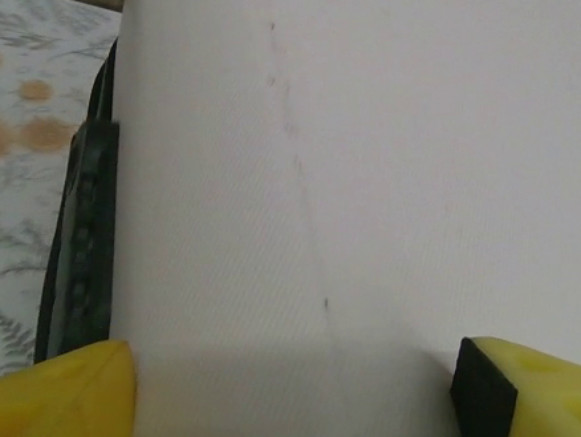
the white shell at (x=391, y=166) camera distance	13.5 centimeters
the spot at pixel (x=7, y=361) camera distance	26.0 centimeters
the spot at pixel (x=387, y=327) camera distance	11.1 centimeters
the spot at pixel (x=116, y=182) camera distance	12.4 centimeters
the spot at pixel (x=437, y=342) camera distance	11.3 centimeters
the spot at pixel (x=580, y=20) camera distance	22.3 centimeters
